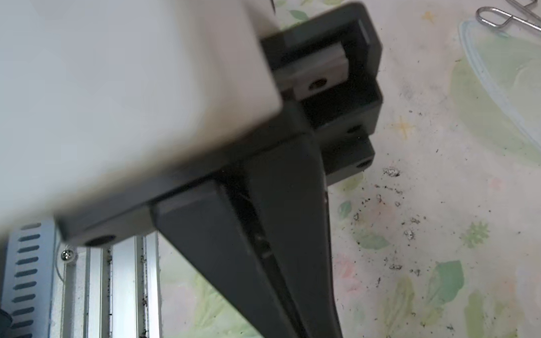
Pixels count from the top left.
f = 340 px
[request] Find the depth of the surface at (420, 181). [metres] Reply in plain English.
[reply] From where the picture was taken, the surface at (420, 181) is about 0.342 metres away.
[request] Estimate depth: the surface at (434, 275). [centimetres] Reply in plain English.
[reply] From the viewpoint of this photo, the surface at (434, 275) is 28.7 centimetres away.
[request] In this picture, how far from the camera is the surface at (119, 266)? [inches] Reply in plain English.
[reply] The surface at (119, 266) has a depth from the camera of 13.3 inches.
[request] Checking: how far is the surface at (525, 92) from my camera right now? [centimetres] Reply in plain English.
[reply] The camera sees the surface at (525, 92) at a depth of 39.1 centimetres.
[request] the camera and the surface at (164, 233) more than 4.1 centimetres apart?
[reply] Yes.
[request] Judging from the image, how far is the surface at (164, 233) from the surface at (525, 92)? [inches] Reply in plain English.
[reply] The distance separating the surface at (164, 233) and the surface at (525, 92) is roughly 18.4 inches.
